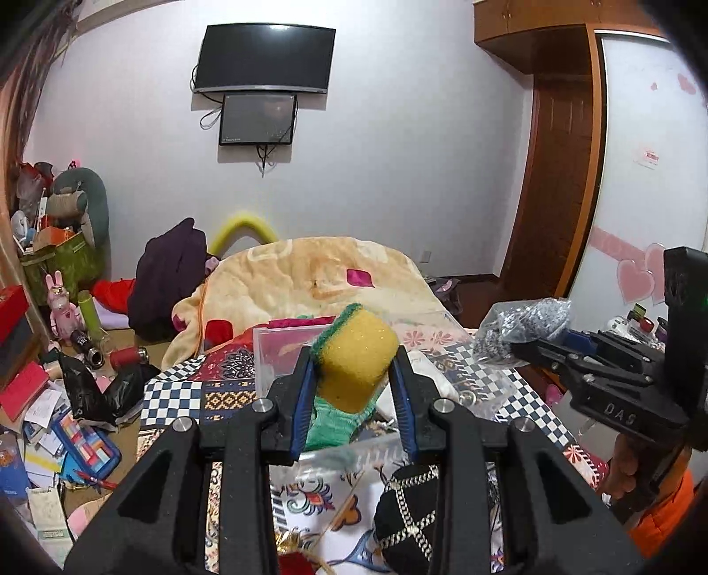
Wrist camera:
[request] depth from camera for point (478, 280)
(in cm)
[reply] approximately 235.0 cm
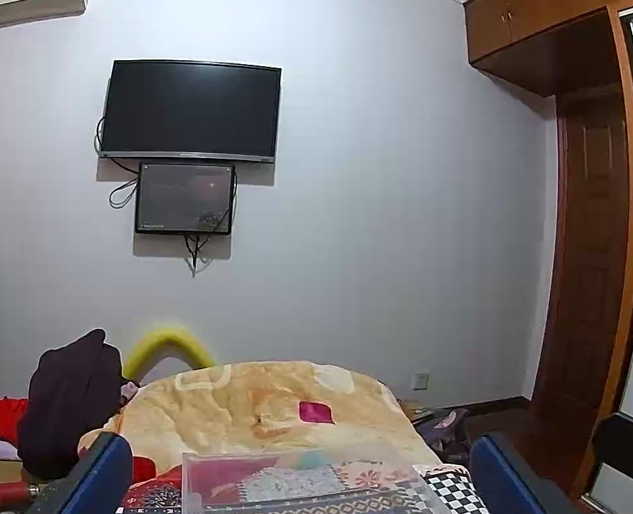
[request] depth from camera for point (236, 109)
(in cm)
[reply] approximately 162.6 cm
